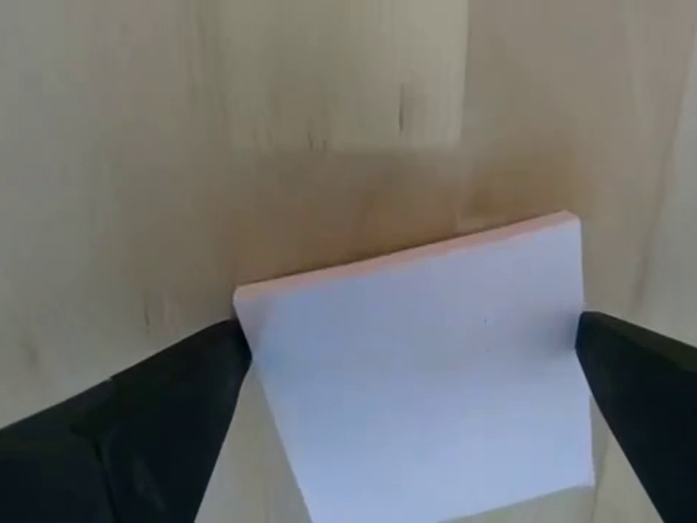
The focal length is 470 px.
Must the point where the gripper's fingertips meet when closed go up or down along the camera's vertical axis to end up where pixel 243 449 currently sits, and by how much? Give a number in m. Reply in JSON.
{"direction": "down", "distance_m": 0.029}

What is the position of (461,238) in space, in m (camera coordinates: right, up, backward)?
(0.024, 0.005, -0.100)

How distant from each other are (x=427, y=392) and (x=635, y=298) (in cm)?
5.5

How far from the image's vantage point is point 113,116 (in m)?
0.090

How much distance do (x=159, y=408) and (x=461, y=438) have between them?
0.076 m

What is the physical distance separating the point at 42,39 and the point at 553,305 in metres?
0.115

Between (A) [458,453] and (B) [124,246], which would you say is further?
(A) [458,453]

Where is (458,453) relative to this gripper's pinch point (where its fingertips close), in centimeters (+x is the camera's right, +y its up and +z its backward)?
(1.4, -3.1, -1.1)

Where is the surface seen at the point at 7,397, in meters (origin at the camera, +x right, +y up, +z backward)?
(-0.077, -0.031, -0.108)

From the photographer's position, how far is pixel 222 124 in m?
0.092

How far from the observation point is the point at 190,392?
0.083 meters

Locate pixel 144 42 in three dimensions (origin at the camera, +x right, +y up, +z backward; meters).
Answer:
(-0.037, 0.040, -0.086)

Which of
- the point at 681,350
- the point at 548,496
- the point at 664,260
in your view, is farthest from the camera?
the point at 548,496

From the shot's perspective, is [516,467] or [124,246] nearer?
[124,246]

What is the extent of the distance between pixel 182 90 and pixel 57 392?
74mm

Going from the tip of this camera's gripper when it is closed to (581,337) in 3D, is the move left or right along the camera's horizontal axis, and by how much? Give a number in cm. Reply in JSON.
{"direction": "right", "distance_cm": 3.8}

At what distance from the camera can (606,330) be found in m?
0.094

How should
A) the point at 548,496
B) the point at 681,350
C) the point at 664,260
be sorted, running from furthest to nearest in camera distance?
the point at 548,496
the point at 664,260
the point at 681,350

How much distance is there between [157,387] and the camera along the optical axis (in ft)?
0.240

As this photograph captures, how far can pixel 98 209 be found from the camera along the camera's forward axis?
9.6 cm

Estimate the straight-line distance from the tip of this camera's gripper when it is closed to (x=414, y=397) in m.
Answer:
0.015

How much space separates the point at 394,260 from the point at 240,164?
37 mm

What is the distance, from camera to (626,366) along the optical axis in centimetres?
8.7

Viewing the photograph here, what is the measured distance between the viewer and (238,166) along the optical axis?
3.72 inches

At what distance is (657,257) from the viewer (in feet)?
0.352

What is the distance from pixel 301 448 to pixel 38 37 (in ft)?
0.333

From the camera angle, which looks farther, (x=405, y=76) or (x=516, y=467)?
(x=516, y=467)
